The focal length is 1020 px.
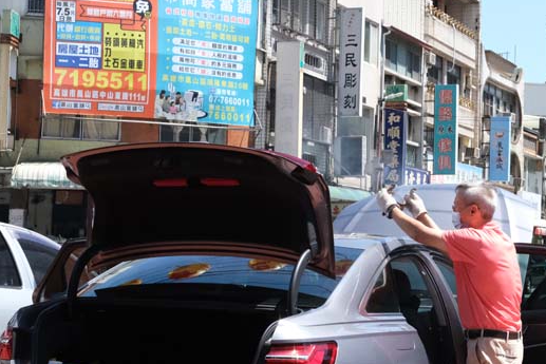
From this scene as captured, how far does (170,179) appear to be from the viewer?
5.25 metres

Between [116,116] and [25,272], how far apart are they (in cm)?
1817

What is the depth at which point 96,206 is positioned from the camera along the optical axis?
5.56 m

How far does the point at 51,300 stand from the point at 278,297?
1203 mm

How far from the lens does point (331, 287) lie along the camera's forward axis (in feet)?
15.6

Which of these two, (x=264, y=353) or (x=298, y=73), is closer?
(x=264, y=353)

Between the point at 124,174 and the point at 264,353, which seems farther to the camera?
the point at 124,174

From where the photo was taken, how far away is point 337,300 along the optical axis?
463 centimetres

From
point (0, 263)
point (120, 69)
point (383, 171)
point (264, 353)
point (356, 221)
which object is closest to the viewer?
point (264, 353)

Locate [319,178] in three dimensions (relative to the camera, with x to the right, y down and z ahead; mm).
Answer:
(223, -15, 4875)

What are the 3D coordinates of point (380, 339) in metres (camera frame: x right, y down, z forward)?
(0.50, 0.72, 4.66)

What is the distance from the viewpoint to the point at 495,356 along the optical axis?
16.2 feet

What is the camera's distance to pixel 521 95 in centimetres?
5373

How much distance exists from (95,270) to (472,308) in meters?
2.05

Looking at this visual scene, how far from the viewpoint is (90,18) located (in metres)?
25.9

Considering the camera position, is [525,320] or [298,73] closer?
[525,320]

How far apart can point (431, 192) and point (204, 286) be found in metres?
12.3

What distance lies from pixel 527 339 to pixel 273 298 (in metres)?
1.72

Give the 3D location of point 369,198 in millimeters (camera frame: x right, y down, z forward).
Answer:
(1544, 271, 16277)

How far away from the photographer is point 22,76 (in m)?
27.0

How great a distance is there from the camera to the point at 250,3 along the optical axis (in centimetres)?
2668

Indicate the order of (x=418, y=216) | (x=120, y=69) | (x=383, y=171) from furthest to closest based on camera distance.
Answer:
(x=383, y=171) → (x=120, y=69) → (x=418, y=216)

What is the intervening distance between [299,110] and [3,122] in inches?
302
